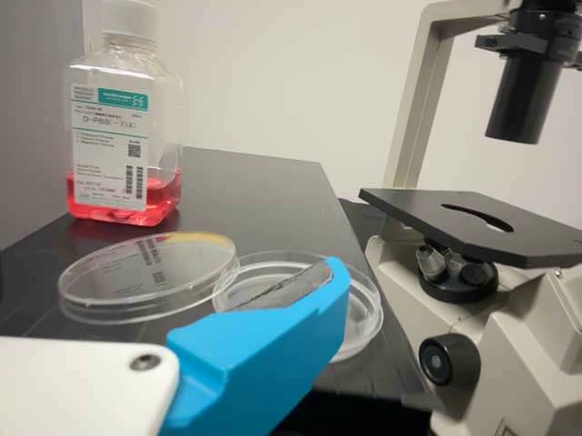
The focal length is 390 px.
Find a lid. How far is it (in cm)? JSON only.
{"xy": [148, 277], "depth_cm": 24.2}
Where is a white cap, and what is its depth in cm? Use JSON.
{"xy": [125, 17], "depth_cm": 28.1}
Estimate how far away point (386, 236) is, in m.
0.467
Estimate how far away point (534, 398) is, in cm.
29.5
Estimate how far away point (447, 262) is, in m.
0.405
